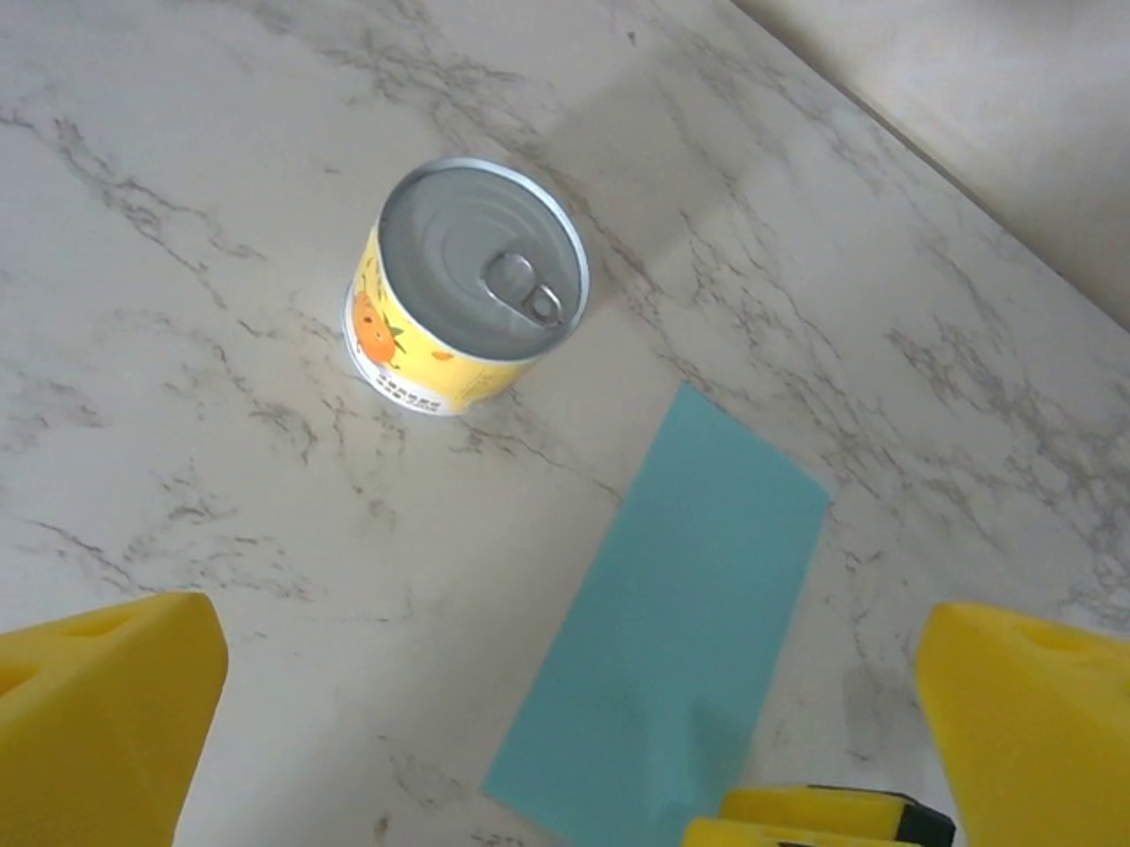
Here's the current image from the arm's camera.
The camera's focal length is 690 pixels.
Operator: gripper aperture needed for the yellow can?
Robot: Around 7.0 cm, I'd say.
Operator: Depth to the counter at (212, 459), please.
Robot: I'd estimate 23.1 cm.
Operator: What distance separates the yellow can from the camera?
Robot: The depth is 22.4 cm.
